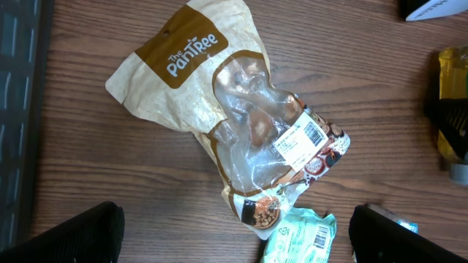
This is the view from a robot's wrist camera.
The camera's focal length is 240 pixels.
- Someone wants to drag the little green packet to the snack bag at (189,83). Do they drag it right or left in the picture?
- left
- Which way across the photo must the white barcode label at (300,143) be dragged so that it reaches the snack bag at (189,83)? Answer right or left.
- left
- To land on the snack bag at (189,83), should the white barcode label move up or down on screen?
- up
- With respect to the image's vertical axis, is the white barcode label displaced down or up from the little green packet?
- up
